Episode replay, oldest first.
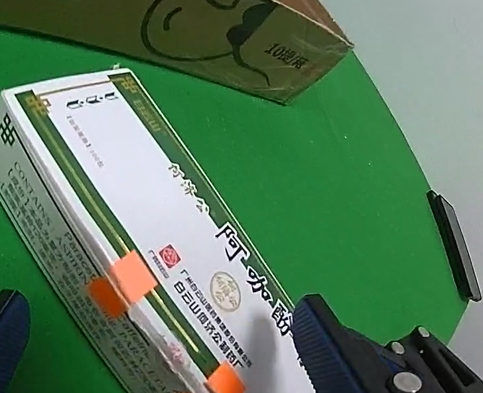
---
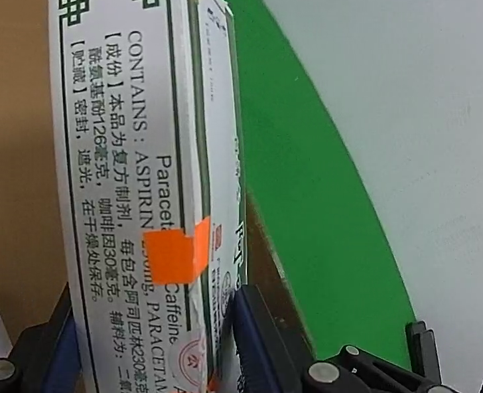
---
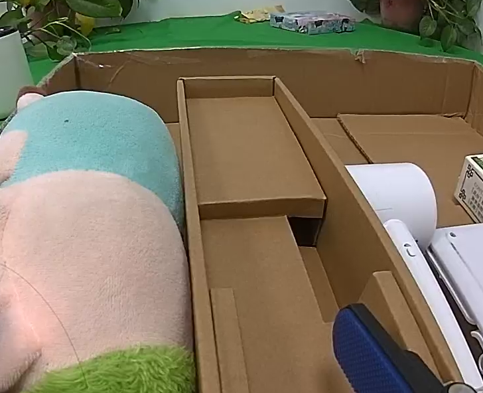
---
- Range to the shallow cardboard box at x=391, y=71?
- About 423 millimeters.
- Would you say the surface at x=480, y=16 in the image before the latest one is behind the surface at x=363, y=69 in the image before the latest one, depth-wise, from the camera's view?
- no
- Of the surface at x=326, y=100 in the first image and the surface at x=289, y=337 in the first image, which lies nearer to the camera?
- I'd say the surface at x=289, y=337 in the first image.
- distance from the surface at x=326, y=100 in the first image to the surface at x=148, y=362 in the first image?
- I get 410 millimeters.
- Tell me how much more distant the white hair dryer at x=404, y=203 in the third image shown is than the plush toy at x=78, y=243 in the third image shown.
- Roughly 97 millimeters farther from the camera.
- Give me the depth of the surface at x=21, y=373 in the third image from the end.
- Its depth is about 109 millimeters.
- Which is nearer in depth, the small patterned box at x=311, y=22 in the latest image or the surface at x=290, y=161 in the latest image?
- Closer: the surface at x=290, y=161 in the latest image
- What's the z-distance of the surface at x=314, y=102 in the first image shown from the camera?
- It's about 427 millimeters away.
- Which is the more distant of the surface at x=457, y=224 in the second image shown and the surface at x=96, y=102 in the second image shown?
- The surface at x=457, y=224 in the second image shown, by depth.
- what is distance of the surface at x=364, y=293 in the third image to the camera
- 161 millimeters from the camera.
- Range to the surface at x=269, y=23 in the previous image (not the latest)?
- 674 millimeters from the camera.
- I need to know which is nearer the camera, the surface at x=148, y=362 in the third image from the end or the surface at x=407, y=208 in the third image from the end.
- The surface at x=148, y=362 in the third image from the end sits closer.
